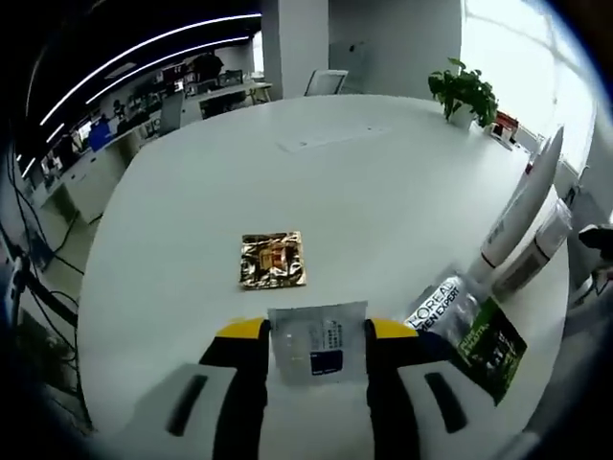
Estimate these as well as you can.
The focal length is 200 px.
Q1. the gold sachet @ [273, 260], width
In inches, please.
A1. Approximately 2.5 inches

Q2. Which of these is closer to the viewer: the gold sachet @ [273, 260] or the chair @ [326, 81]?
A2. The gold sachet

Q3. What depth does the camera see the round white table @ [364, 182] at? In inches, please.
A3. Approximately 11.3 inches

